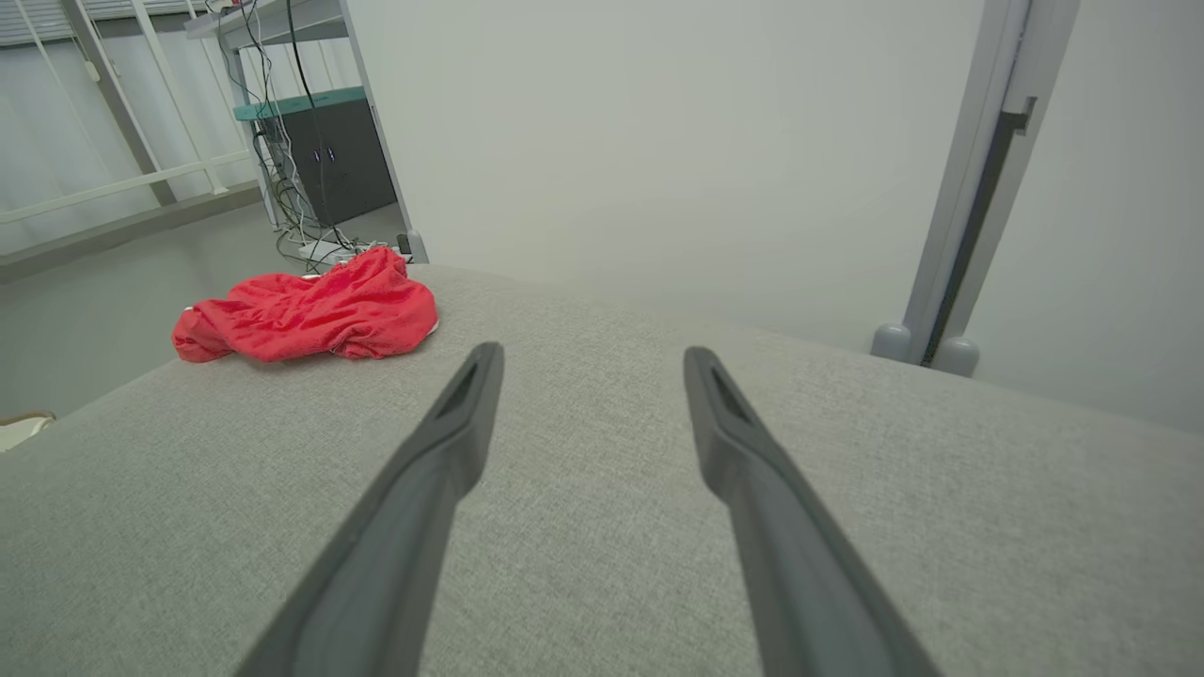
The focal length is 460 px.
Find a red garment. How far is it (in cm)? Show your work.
Position in the image: (357, 311)
Opposite edges: (178, 351), (429, 290)
Span in pixels = √((429 − 178)² + (351 − 290)²) = 258 px
Actual span ≈ 22.8 cm
Depth = focal length × actual span ÷ span in pixels = 460 × 22.8 ÷ 258 = 40.7 cm
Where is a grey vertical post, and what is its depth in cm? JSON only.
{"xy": [161, 189], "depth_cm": 230.1}
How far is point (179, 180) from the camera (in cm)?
233.9
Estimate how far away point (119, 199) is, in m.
2.195
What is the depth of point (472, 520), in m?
0.221
